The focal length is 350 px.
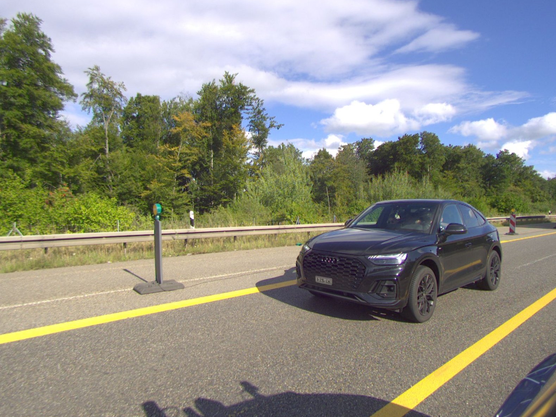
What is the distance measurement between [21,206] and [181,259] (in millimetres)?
10924

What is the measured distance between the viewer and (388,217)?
711 cm

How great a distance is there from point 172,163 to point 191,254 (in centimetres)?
3310

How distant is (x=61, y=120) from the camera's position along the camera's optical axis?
113ft

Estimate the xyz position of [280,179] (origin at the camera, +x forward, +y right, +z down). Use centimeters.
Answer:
(3829, 20, -310)

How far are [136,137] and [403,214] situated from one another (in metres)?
70.9

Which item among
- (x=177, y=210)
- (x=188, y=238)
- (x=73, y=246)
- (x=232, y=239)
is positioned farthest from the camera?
(x=177, y=210)

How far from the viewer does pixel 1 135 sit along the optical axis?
1533 inches

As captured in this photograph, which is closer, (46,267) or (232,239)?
(46,267)

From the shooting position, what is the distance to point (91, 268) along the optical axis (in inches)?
308

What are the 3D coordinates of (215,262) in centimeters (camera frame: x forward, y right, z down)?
(900, -162, 134)

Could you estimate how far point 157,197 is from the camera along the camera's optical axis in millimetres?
43405

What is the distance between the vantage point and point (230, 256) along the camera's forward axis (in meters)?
10.1

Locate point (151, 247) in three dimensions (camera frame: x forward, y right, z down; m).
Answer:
(10.68, -3.94, 1.16)

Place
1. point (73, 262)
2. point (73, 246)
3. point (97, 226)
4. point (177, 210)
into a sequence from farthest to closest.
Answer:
point (177, 210) → point (97, 226) → point (73, 246) → point (73, 262)

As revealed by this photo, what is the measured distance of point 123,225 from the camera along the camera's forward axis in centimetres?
1827

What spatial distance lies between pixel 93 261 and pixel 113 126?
46565 millimetres

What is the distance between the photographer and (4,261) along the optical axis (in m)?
7.76

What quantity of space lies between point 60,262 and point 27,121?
38855mm

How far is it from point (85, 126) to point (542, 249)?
51.6m

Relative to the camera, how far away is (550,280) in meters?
7.54

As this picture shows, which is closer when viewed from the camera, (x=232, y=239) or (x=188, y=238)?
(x=188, y=238)
